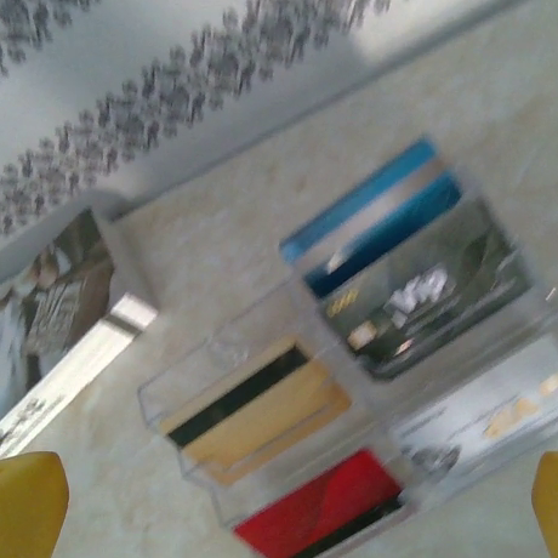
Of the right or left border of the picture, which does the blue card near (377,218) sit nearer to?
right
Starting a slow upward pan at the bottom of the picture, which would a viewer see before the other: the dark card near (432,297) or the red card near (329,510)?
the red card
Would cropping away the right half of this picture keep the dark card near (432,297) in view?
no
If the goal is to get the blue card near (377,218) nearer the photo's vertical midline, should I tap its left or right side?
right
